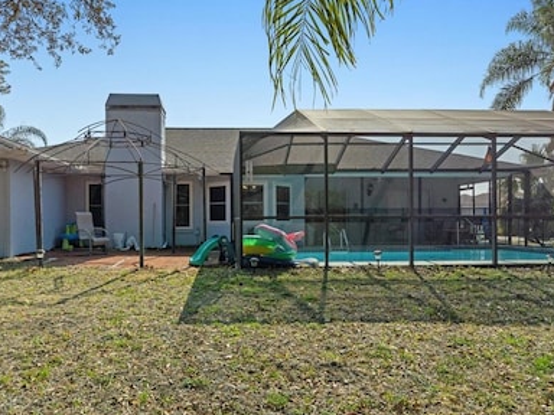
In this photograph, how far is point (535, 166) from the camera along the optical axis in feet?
42.5

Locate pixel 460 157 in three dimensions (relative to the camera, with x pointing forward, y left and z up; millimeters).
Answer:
(12525, -4631, 1243)

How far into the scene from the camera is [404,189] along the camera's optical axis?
46.3ft

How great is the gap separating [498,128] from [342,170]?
151 inches

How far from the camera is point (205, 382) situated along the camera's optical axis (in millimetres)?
3422

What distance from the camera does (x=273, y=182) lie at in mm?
11028

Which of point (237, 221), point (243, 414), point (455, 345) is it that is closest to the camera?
point (243, 414)

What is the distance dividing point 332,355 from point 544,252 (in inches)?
373

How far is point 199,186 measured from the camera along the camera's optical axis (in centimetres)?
1513

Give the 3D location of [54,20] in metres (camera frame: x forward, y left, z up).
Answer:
(4.91, 2.36, 1.97)

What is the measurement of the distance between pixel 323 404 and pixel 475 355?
183 cm

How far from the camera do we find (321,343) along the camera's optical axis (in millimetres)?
4519

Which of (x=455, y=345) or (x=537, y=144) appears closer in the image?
(x=455, y=345)

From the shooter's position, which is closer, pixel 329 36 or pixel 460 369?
pixel 329 36

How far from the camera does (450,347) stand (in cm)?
446

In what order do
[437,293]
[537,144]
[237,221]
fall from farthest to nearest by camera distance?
[537,144] > [237,221] > [437,293]

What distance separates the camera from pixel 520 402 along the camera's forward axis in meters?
3.21

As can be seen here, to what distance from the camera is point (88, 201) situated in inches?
588

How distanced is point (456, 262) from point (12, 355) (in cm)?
838

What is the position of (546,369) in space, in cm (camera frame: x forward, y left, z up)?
(388, -211, -129)

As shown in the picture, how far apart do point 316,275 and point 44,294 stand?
4.56 m

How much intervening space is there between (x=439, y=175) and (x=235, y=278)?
821cm

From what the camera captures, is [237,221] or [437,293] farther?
[237,221]
